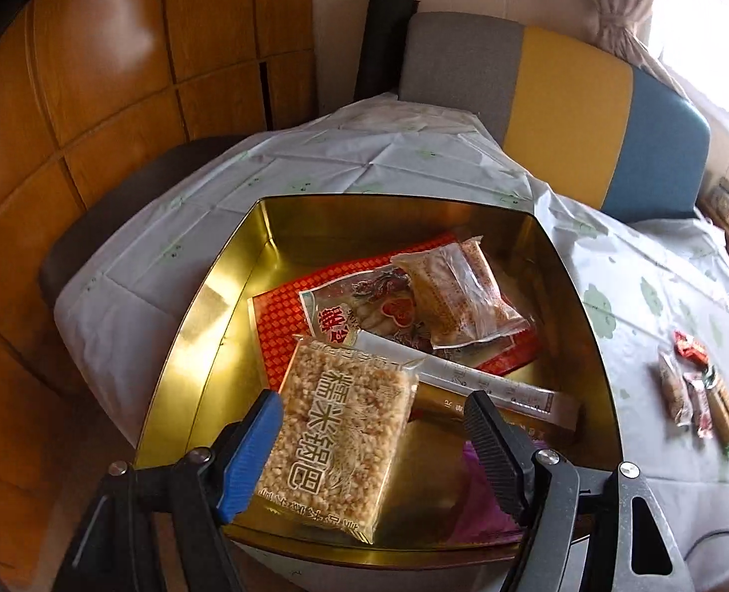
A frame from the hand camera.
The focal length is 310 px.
Give me the depth of the rice-cracker pack at x=340, y=442. Answer in a sentence.

Its depth is about 14.9 centimeters.

What's farther from the viewpoint: the spot at pixel x=302, y=134 or the gold tin at x=186, y=342? Tell me briefly.

The spot at pixel x=302, y=134.

Give the depth of the spot at pixel x=358, y=487 relative to the camera. Tell me briefly.

13.7 centimeters.

Straight-line distance, the rice-cracker pack at x=340, y=442 to the gold tin at x=186, y=342? Tell me briefly.

Estimated: 12.3 centimeters.

